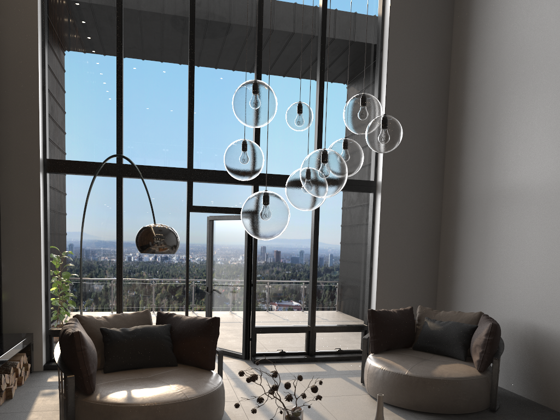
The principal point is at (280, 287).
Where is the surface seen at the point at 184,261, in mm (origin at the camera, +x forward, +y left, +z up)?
(6268, 1257, 344)

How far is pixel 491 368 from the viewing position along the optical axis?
4.96m

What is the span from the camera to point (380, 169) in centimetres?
657

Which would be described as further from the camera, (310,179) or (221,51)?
(221,51)

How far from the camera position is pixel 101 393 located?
3710mm

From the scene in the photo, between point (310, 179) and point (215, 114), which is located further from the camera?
point (215, 114)

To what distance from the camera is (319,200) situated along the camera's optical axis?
2.60 metres

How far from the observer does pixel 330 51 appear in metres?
6.48

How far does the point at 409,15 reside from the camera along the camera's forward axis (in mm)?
6425

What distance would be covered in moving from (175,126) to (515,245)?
434cm

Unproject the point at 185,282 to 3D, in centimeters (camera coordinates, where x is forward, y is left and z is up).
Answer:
(630, 125, 7)

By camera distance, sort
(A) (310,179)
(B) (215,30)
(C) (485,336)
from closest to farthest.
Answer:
(A) (310,179) < (C) (485,336) < (B) (215,30)

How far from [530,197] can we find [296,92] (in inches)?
127

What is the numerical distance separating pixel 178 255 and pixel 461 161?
3.96 meters

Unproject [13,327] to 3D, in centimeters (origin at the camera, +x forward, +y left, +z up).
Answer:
(560, 312, -47)

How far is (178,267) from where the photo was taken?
6.26m

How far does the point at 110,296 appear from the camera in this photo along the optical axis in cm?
609

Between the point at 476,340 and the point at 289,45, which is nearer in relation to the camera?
the point at 476,340

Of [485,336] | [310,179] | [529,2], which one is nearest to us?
[310,179]

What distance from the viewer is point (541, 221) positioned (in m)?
5.04

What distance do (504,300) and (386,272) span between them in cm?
163

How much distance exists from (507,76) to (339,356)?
4.02m

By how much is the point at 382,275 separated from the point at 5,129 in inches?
196
